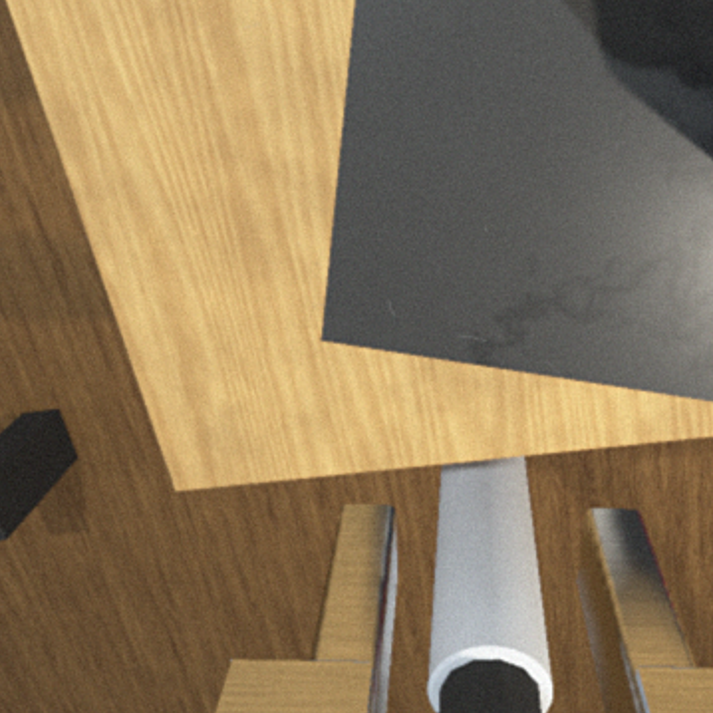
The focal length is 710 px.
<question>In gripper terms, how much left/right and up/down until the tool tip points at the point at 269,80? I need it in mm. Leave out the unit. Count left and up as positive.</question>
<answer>(+104, +58)</answer>
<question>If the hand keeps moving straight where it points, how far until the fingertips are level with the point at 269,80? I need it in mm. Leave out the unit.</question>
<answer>279</answer>
